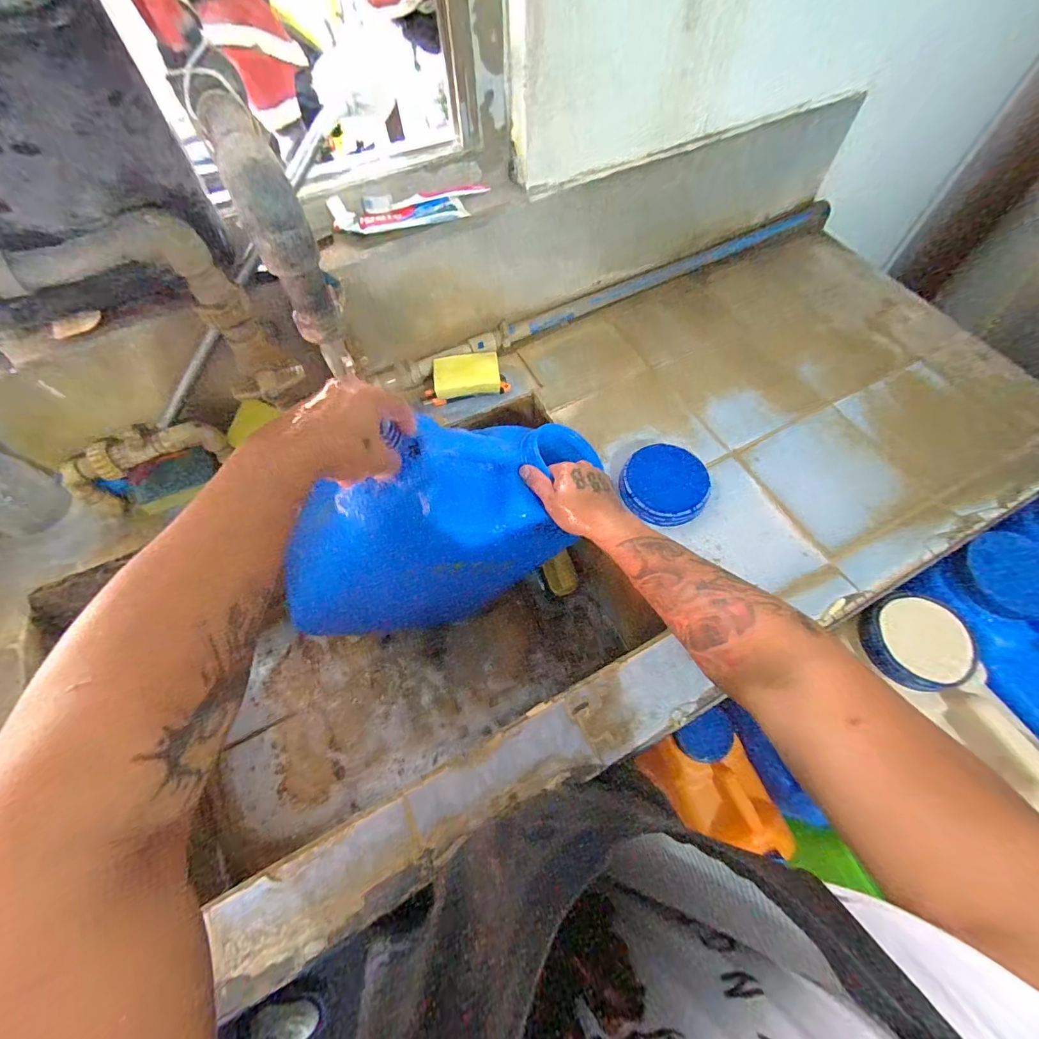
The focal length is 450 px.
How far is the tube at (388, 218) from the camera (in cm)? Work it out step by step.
Endpoints: (330, 213), (469, 214)
Physical size ≈ 17.8 cm
Size in pixels = sqrt((469 - 330)^2 + (214 - 213)^2) = 139 px
Distance = focal length * physical size / size in pixels = 450 * 17.8 / 139 = 57.6 cm
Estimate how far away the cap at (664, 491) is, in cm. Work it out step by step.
Endpoints: (618, 485), (711, 485)
Physical size ≈ 12.9 cm
Size in pixels = 711 - 618 = 93 px
Distance = focal length * physical size / size in pixels = 450 * 12.9 / 93 = 62.4 cm
